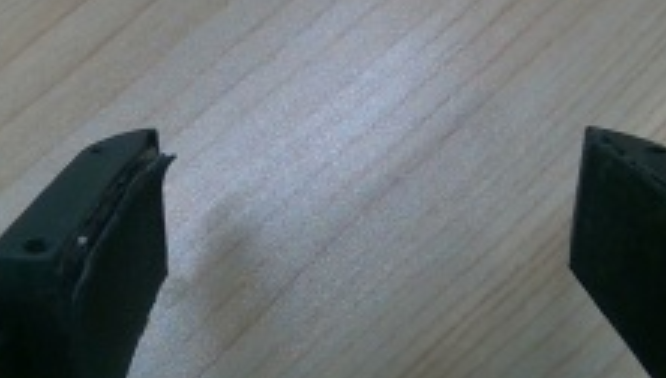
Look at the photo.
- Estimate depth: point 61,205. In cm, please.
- 7.4 cm.
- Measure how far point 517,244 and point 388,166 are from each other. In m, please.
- 0.028 m.
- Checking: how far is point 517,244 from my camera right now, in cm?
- 12.5 cm.
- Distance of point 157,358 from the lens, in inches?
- 4.8 in.
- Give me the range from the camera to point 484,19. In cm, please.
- 13.3 cm.
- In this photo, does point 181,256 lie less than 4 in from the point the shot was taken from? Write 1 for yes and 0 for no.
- 0
